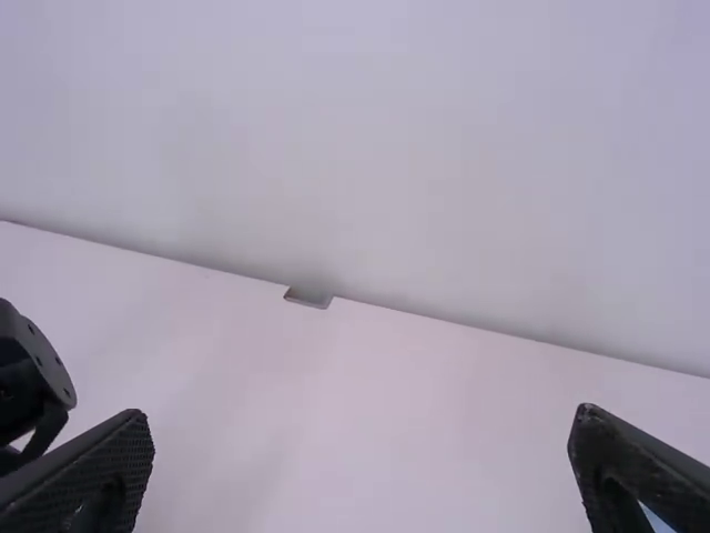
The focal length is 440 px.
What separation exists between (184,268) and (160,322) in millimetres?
120

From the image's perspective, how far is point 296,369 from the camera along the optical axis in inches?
19.73

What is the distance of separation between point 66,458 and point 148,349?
491mm

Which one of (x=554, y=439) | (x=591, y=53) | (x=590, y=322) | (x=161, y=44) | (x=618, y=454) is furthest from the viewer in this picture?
(x=590, y=322)

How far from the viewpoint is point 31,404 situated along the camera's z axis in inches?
8.15

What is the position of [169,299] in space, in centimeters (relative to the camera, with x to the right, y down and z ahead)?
(-25.4, 3.7, 59.0)

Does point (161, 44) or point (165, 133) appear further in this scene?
point (165, 133)

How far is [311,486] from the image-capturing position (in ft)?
1.275

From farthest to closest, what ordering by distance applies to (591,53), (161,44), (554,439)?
(161,44) > (554,439) > (591,53)

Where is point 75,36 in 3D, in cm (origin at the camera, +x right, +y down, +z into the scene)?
(-34.9, -29.4, 53.7)

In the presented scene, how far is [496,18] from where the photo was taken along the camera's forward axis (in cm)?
40.2

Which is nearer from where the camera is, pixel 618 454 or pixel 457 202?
pixel 618 454

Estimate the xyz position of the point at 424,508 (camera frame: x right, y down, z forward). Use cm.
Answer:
(5.9, 20.6, 37.7)

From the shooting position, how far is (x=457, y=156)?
0.483m

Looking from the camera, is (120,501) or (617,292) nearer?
(120,501)

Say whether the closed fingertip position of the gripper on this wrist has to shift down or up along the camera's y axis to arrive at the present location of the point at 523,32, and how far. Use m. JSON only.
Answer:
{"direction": "up", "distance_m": 0.258}

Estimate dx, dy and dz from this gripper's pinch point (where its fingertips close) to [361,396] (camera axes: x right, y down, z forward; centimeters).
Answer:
(0.4, 10.1, 37.8)

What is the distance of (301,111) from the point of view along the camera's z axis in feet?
1.665

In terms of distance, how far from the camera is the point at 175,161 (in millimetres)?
597

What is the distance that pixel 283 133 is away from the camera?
1.734ft

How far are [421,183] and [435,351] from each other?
8.02 inches

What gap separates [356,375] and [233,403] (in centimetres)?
13.7

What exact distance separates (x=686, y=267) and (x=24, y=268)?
863 mm

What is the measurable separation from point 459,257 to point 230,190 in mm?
321

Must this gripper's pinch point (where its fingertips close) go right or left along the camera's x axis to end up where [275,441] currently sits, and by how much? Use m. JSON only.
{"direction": "left", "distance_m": 0.080}

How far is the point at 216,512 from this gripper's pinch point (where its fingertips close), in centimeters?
34.3

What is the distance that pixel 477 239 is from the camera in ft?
1.742
